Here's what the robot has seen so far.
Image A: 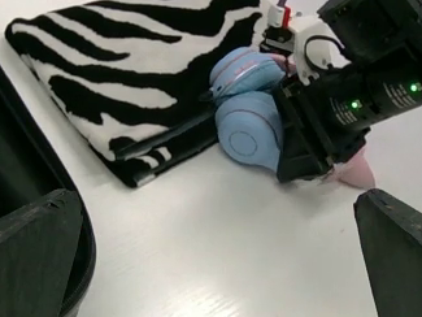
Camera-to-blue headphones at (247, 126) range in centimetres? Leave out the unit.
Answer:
53.6
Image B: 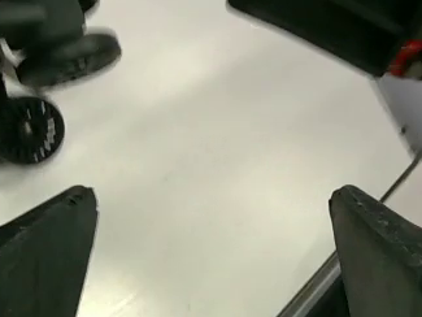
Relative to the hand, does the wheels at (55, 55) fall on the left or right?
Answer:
left
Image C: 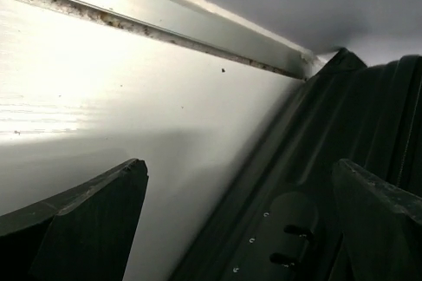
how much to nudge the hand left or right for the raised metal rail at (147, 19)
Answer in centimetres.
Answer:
4.7 to the left
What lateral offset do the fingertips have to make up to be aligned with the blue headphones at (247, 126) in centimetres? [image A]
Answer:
1.7 to the right
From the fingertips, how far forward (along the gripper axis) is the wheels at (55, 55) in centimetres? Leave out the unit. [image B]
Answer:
10.2
